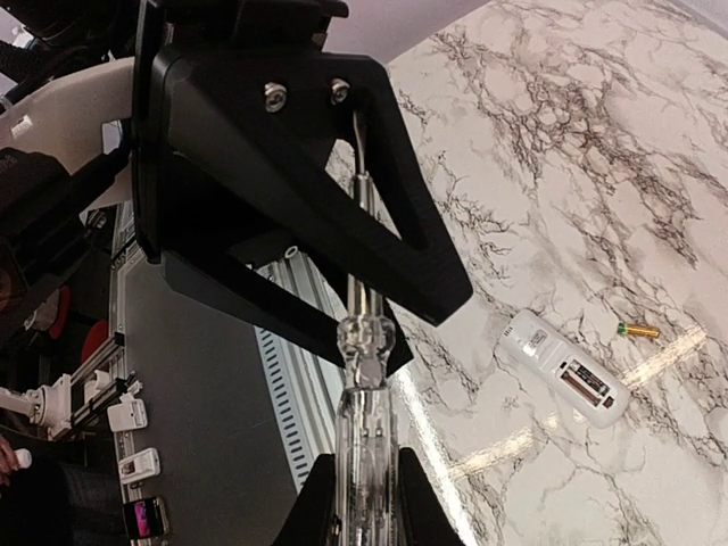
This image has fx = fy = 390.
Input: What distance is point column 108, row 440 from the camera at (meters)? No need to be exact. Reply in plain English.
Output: From where the picture was taken, point column 108, row 440 is about 0.66 meters away.
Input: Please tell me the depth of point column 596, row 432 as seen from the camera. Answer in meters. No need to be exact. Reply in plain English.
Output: The camera sees point column 596, row 432 at a depth of 0.29 meters.
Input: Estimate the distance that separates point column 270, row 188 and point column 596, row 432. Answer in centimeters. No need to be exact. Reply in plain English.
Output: Point column 596, row 432 lies at a distance from point column 270, row 188 of about 36 centimeters.
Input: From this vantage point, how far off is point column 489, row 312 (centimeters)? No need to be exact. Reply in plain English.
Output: From the lens, point column 489, row 312 is about 39 centimeters away.
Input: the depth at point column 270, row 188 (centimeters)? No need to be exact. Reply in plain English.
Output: The camera is separated from point column 270, row 188 by 8 centimeters.
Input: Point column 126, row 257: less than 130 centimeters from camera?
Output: yes
